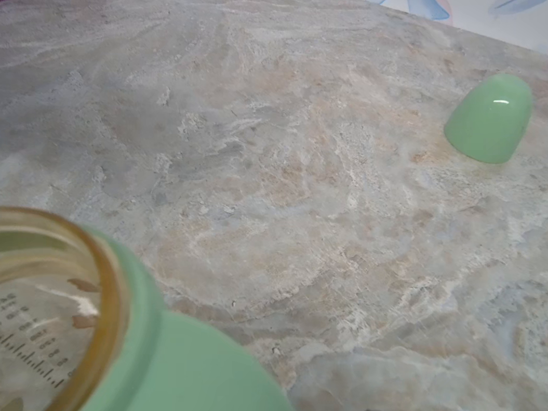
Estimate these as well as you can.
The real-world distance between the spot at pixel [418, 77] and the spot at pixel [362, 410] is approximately 32.8 centimeters.
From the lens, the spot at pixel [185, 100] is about 30.6 centimeters away.
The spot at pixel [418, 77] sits 37.5 centimeters from the camera.
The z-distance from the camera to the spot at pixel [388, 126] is 31.1 centimeters.
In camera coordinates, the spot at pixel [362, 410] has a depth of 15.7 centimeters.
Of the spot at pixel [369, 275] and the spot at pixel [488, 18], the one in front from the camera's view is the spot at pixel [369, 275].
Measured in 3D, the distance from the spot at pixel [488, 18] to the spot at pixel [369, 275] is 45.8 centimeters.
